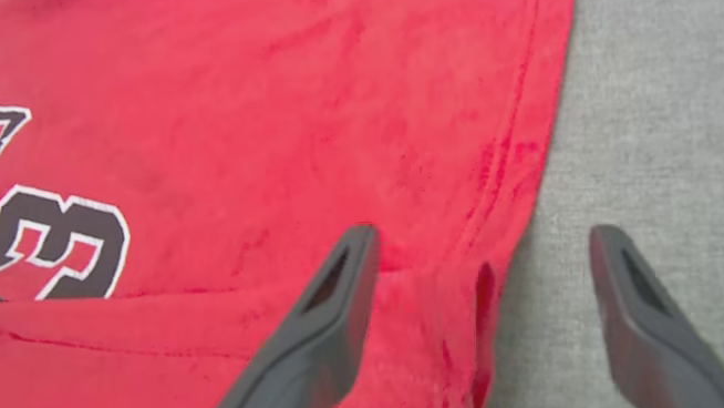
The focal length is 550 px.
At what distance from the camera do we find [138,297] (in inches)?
8.06

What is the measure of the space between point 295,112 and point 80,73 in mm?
123

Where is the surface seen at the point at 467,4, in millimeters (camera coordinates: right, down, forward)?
(40, -76, 204)

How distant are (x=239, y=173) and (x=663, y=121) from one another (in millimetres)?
149

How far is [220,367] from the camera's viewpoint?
0.18 metres

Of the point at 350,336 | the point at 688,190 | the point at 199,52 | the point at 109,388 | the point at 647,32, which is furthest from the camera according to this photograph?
the point at 199,52

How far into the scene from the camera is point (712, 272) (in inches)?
5.30

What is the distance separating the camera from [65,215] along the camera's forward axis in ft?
0.78

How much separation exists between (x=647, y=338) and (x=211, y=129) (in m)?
0.19

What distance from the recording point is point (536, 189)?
6.41 inches

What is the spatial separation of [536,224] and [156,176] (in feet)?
0.48

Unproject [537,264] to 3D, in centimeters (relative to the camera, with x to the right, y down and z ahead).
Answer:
(5.2, 1.8, 15.6)

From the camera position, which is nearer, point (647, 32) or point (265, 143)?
point (647, 32)

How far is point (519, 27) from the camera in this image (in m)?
0.19

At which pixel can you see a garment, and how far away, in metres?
(420, 98), 0.194 metres

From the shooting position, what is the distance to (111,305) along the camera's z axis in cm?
20.8

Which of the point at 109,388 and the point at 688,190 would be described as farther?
the point at 109,388

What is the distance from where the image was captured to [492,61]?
7.43 inches
